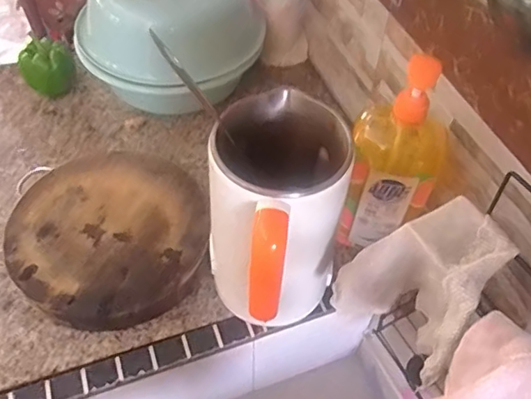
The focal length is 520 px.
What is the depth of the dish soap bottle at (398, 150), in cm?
61.8
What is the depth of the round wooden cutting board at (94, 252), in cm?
70.4
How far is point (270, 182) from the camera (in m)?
0.51
